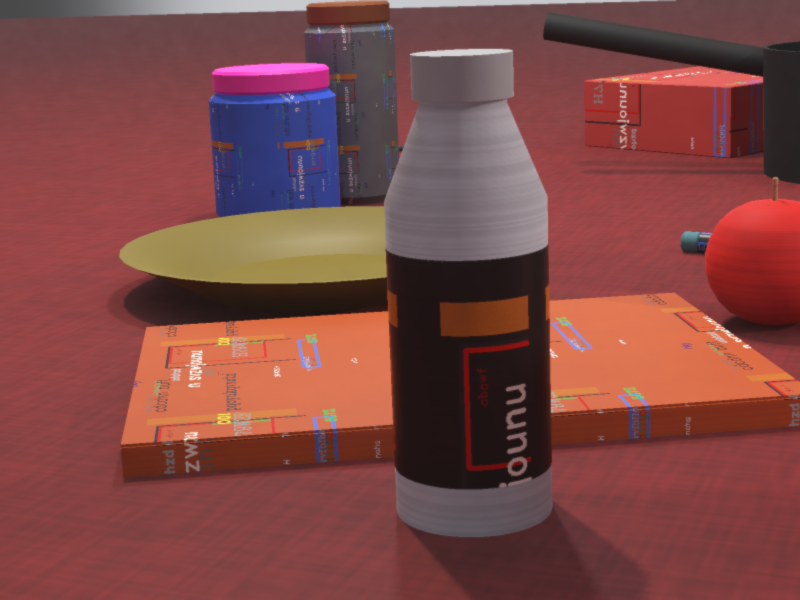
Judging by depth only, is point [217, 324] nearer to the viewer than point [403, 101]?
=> Yes.
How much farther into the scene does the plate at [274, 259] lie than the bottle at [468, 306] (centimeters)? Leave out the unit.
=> 41.7
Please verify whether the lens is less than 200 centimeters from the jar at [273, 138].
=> Yes.
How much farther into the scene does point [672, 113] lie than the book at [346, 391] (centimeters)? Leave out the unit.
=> 68.4
